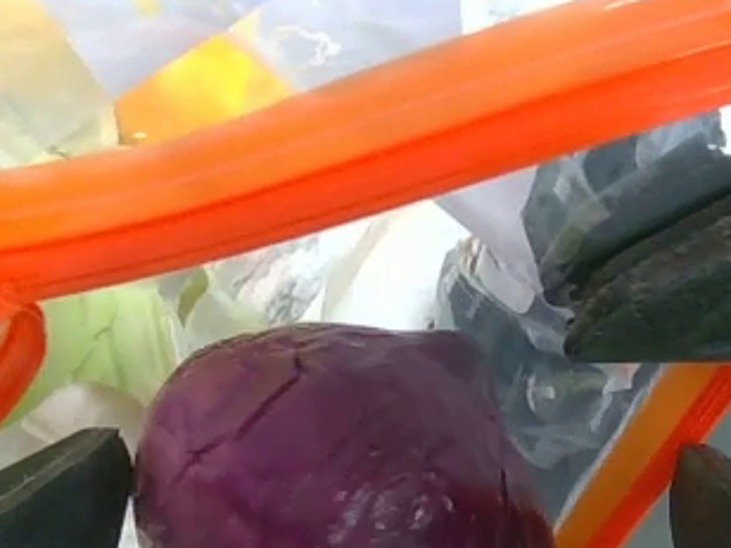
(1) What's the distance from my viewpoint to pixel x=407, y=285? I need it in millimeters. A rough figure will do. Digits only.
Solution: 402
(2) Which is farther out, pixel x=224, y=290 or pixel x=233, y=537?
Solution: pixel x=224, y=290
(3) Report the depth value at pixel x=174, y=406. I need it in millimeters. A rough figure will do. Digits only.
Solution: 130
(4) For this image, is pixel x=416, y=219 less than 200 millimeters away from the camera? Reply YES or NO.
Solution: NO
